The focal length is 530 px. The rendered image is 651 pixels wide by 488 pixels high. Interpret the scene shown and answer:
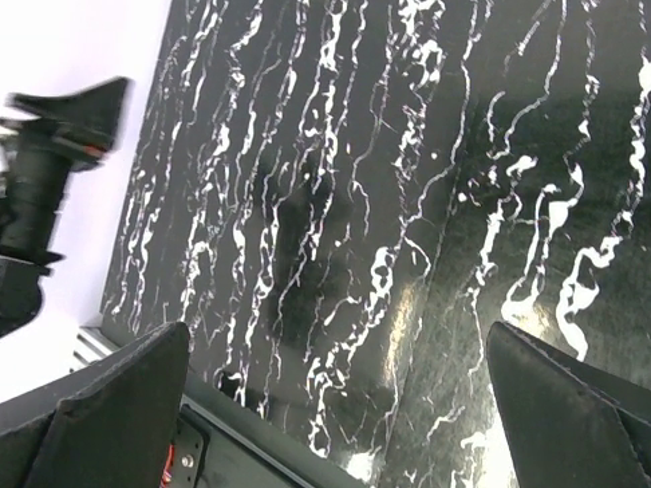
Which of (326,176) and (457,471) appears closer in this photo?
(457,471)

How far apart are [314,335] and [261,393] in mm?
96

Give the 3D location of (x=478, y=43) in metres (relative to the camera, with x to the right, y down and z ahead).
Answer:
(0.128, -0.167, 0.439)

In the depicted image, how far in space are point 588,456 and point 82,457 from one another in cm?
8.6

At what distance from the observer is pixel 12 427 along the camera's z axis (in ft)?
0.25

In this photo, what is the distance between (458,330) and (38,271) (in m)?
0.41

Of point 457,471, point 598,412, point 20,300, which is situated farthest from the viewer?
point 20,300

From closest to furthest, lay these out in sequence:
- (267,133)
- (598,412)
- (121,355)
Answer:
(598,412)
(121,355)
(267,133)

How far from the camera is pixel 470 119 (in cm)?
43.2

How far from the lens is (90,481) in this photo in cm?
9.1

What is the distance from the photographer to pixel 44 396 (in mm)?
92

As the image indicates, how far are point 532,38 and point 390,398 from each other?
1.024 feet

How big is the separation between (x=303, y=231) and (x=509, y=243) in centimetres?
22.6

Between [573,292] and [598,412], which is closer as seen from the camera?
[598,412]

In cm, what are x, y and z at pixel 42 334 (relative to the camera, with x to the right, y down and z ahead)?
(-45.5, 14.5, 84.6)

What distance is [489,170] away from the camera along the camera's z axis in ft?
1.35

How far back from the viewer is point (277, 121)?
23.92 inches

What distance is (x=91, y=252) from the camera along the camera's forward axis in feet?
2.84

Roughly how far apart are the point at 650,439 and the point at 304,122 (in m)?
0.53

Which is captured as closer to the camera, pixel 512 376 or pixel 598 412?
pixel 598 412

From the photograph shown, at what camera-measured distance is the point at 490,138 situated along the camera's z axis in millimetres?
416

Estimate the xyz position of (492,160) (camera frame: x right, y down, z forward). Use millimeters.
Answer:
(132, -66, 412)

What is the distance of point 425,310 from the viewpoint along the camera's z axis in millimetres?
431
